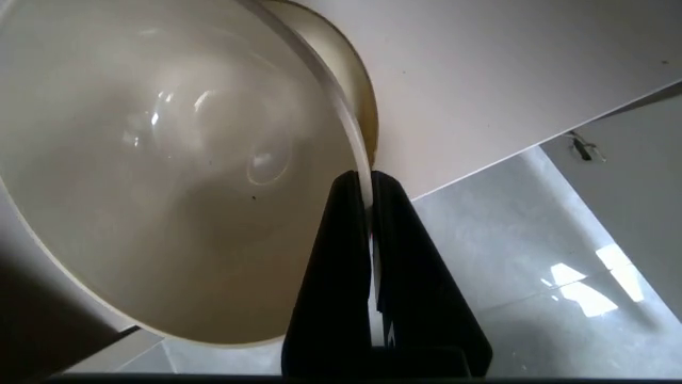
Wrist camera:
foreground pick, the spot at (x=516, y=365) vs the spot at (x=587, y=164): spot at (x=587, y=164)
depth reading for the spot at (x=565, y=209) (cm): 55
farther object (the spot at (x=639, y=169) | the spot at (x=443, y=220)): spot at (x=443, y=220)
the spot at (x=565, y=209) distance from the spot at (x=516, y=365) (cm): 28
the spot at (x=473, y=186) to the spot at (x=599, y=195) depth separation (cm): 19
